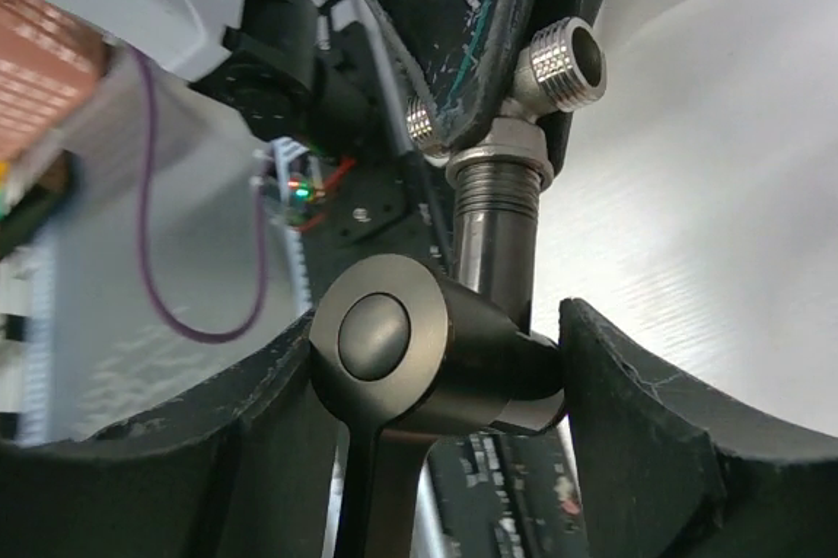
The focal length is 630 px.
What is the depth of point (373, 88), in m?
0.494
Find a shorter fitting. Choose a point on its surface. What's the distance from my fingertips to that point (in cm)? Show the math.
Where the fingertips would meet: at (455, 309), depth ~ 15.0 cm
Shorter fitting: at (513, 144), depth ~ 13.9 cm
Ahead = object depth - fingertip depth = 13.9 - 15.0 = -1.1 cm
Right of the fingertips ~ 1.3 cm
Down from the fingertips ~ -3.7 cm
Distance = sqrt(ahead**2 + right**2 + down**2) = sqrt((-1.1)**2 + 1.3**2 + (-3.7)**2) = 4.1 cm
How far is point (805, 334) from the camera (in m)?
0.305
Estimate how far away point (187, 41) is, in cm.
34.6
